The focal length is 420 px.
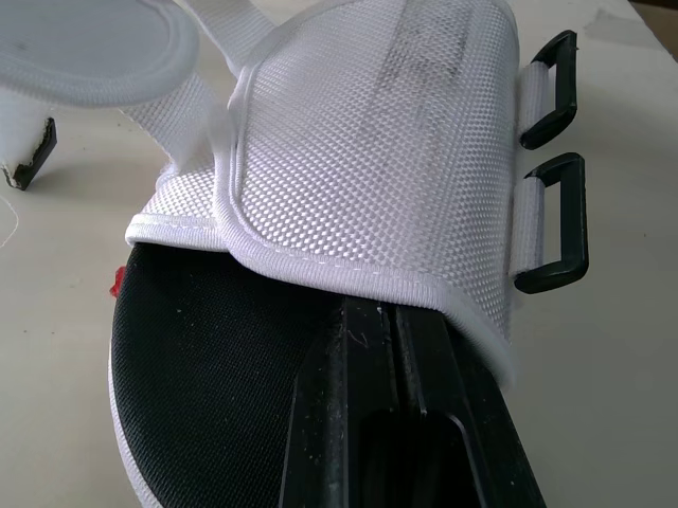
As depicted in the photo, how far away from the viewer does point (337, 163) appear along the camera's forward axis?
9.3cm

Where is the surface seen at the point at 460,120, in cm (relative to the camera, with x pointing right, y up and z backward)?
(2.9, 3.2, -10.0)

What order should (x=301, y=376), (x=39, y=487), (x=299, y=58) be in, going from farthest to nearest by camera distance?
(x=299, y=58), (x=39, y=487), (x=301, y=376)

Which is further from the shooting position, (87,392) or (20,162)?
(20,162)

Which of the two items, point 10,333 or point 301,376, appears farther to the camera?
point 10,333

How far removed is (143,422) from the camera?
8.7cm

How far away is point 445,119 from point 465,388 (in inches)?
2.52

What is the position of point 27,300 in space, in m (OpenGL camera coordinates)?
(-0.093, -0.014, -0.121)

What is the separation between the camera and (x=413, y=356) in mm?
62

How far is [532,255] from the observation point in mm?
102

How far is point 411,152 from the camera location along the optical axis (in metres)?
0.092

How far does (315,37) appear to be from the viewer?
123 mm

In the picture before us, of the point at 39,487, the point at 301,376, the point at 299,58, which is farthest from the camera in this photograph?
the point at 299,58

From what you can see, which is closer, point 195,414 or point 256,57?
point 195,414

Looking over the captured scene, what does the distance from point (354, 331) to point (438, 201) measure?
1.42 inches

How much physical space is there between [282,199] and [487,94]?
0.205ft

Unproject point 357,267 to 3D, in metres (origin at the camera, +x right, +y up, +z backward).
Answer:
(0.003, -0.002, -0.076)

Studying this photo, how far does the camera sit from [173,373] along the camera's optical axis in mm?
94

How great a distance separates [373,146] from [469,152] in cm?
2.3

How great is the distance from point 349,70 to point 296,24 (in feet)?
0.128

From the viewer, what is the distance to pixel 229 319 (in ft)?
0.321

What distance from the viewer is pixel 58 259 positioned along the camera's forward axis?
0.132m

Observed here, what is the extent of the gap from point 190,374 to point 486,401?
0.065 metres
